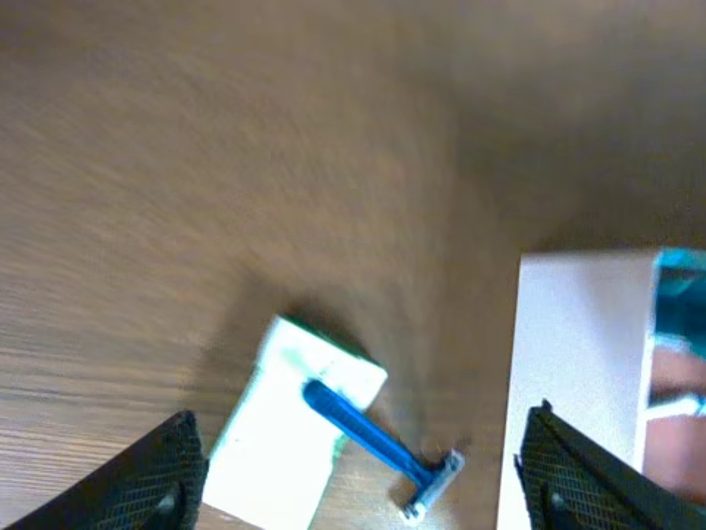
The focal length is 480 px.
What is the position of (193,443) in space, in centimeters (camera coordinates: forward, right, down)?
(9.1, -3.0, 3.4)

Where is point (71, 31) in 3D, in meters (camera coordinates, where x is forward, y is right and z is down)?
(0.225, -0.132, -0.109)

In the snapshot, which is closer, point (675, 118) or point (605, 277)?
point (605, 277)

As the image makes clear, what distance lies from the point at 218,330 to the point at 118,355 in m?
0.05

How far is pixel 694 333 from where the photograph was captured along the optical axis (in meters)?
0.16

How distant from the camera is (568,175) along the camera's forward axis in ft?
0.91

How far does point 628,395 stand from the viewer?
180mm

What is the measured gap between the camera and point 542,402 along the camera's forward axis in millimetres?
234

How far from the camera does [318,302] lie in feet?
0.80

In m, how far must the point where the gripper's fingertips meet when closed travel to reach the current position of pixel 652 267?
0.14

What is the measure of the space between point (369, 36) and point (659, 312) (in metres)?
0.19

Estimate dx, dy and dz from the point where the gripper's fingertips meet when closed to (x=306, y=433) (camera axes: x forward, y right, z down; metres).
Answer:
(0.119, -0.022, 0.042)

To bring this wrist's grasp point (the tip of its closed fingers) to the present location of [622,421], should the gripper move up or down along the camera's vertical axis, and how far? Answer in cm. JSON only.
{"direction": "down", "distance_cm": 2.7}

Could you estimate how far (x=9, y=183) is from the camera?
21.8 centimetres

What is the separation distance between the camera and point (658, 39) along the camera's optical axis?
29.3 centimetres

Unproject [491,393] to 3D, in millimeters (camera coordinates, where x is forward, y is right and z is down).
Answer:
(263, 78, 72)

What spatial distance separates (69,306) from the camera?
0.22 meters

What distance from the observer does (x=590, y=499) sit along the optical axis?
6.7cm

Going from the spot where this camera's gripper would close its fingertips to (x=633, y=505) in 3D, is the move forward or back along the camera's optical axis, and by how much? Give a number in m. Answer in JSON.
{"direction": "back", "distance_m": 0.037}

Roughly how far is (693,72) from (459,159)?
0.577 feet

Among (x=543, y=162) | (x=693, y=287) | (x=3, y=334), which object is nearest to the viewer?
(x=693, y=287)

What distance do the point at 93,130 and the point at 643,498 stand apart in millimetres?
248

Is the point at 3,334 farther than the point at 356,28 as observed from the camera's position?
No

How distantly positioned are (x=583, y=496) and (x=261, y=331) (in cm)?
18.8

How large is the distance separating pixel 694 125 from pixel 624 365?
20.4 cm

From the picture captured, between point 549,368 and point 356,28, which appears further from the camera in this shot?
point 356,28

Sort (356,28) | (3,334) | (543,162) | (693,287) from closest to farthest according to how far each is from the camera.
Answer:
(693,287), (3,334), (356,28), (543,162)
